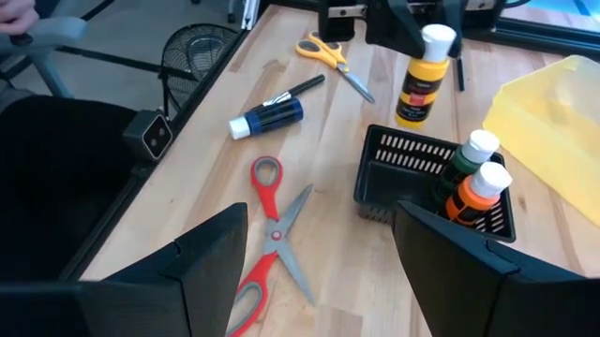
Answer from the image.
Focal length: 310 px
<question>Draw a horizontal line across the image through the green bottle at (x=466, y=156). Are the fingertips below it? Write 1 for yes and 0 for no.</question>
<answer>1</answer>
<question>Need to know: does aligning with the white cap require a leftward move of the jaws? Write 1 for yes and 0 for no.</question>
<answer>0</answer>
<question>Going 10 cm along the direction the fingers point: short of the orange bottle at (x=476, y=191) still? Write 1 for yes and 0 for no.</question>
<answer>1</answer>
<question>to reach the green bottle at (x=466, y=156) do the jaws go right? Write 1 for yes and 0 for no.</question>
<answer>1</answer>
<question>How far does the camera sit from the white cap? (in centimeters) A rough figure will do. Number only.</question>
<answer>25</answer>
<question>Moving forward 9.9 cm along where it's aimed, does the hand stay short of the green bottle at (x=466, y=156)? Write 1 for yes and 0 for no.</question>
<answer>1</answer>
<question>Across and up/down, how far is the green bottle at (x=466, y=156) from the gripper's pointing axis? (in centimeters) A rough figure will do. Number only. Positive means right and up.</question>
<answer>[16, -4]</answer>
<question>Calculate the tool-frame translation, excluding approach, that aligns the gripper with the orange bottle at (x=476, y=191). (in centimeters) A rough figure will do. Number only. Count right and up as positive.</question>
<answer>[15, -6]</answer>
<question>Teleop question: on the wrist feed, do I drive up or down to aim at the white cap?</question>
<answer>up</answer>
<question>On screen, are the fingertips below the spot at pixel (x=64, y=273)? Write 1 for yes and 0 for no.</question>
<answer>0</answer>
